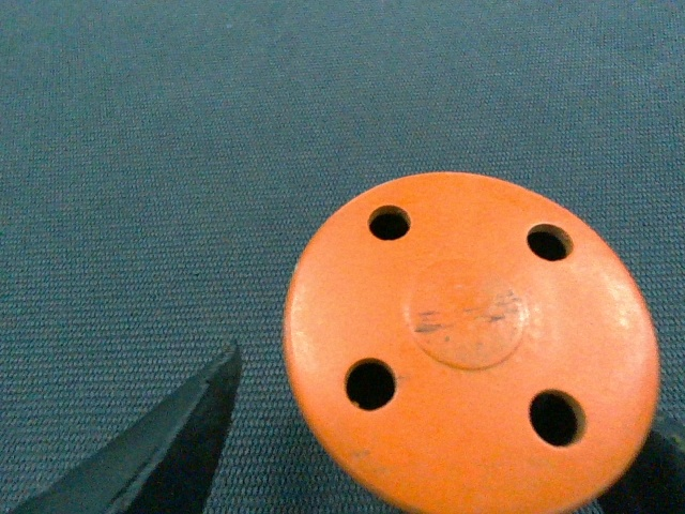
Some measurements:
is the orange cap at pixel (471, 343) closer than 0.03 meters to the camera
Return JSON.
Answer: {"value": false}
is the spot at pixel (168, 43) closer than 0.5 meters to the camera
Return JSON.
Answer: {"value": true}
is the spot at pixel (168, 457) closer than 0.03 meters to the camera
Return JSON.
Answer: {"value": false}
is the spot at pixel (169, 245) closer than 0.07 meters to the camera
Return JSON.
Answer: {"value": false}
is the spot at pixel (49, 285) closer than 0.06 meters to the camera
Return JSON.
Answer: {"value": false}
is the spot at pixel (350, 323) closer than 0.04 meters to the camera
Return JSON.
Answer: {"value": false}
